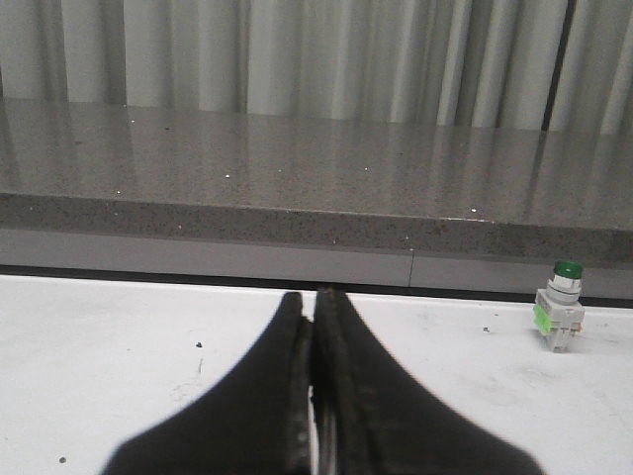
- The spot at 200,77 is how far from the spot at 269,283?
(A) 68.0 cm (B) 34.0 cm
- (A) 68.0 cm
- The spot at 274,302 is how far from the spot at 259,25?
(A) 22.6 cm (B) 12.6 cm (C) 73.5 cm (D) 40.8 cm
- (C) 73.5 cm
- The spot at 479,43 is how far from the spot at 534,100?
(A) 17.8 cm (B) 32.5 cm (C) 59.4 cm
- (A) 17.8 cm
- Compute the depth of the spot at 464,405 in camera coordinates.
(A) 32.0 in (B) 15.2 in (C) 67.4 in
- (B) 15.2 in
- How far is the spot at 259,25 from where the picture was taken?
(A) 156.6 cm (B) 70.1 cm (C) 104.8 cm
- (C) 104.8 cm
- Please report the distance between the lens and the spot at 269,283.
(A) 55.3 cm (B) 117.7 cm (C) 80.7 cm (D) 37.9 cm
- (A) 55.3 cm
